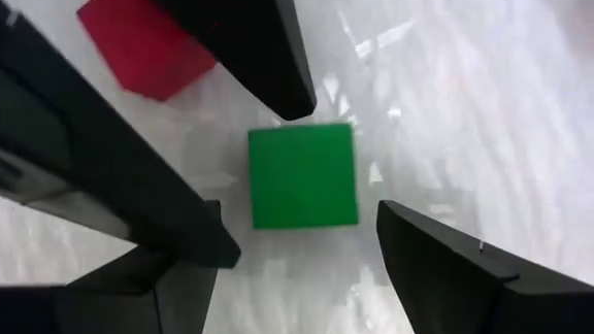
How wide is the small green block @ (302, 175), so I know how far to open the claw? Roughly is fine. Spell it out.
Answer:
Thirty-four millimetres.
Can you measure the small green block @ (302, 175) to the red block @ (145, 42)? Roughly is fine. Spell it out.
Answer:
Sixty-six millimetres.
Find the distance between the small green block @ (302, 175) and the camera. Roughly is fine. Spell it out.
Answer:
One hundred ten millimetres.
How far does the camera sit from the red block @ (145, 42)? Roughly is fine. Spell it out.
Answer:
One hundred seven millimetres.
